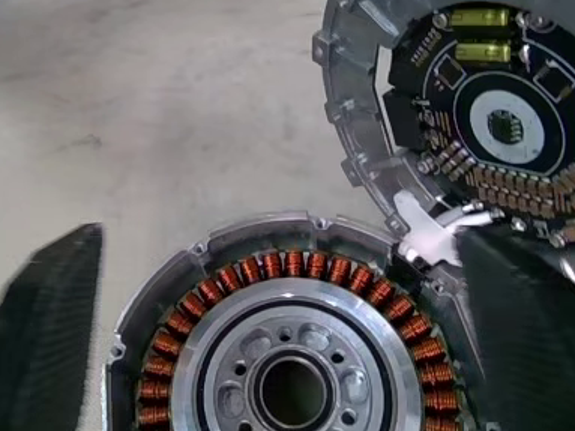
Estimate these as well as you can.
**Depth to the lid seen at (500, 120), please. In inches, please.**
4.5 inches

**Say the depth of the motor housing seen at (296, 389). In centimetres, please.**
14.3 centimetres

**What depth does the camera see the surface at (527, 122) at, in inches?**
4.4 inches

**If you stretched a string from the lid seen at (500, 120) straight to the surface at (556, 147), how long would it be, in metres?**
0.011 metres

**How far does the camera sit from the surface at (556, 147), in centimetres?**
10.9 centimetres

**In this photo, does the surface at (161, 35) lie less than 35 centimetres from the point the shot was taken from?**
yes

